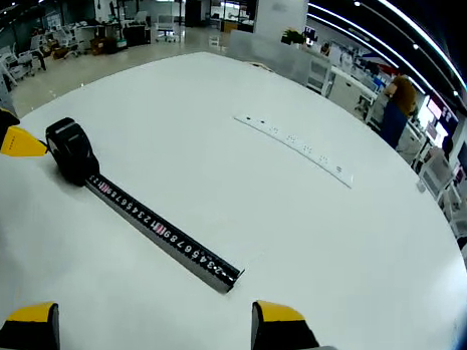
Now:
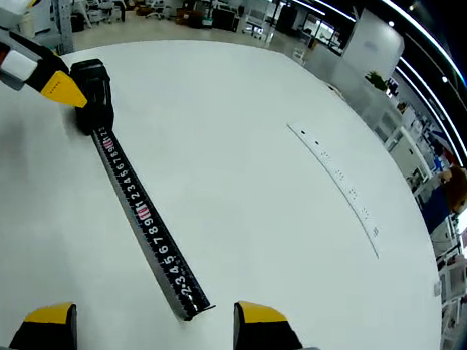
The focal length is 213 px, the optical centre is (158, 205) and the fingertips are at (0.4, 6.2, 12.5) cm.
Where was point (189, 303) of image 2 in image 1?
[225, 278]
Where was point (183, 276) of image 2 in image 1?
[211, 261]
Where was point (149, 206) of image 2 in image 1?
[161, 222]
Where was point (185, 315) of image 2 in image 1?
[227, 287]
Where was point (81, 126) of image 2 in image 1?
[71, 180]
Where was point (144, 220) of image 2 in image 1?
[163, 234]
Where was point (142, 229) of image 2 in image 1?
[165, 241]
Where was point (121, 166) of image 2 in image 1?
[124, 201]
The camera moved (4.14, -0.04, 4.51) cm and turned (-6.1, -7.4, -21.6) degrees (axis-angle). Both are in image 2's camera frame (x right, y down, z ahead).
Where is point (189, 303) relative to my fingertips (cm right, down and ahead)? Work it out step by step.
In image 1: (225, 278)
Lens distortion: small
With the camera's turn undone = (225, 278) rotated by (6.1, 7.4, 21.6) degrees = (225, 281)
Shift in x = 225 - 189 = 36 px
Pixels from centre = 225 - 158 = 67 px
Depth = (focal length * move right - pixels from centre * move ahead) / shift = (213 * 4.14 - 67 * 4.51) / 36 = (881.82 - 302.17) / 36 = 579.65 / 36 = 16.1 cm
Right of the camera ~ 2.5 cm
Down from the camera ~ 8.0 cm
Offset = (right, down, depth) - fingertips = (2.5, 8.0, 16.1) - (0.4, 6.2, 12.5) = (2.1, 1.8, 3.6) cm
If I closed now, would that point be between the fingertips? no
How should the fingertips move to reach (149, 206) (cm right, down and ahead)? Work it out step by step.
In image 1: (161, 222)
Lens distortion: small
With the camera's turn undone = (161, 222) rotated by (6.1, 7.4, 21.6) degrees = (186, 205)
Shift in x = 186 - 149 = 37 px
Pixels from centre = 186 - 158 = 28 px
Depth = (focal length * move right - pixels from centre * move ahead) / shift = (213 * 4.14 - 28 * 4.51) / 37 = (881.82 - 126.28) / 37 = 755.54 / 37 = 20.4 cm
Right of the camera = (x - centre x) * depth / focal length = (149 - 158) * 20.4 / 213 = -0.9 cm
Down from the camera = (y - centre y) * depth / focal length = (206 - 205) * 20.4 / 213 = 0.1 cm
Offset = (right, down, depth) - fingertips = (-0.9, 0.1, 20.4) - (0.4, 6.2, 12.5) = (-1.3, -6.1, 7.9) cm
If I closed now, would that point be between the fingertips? no
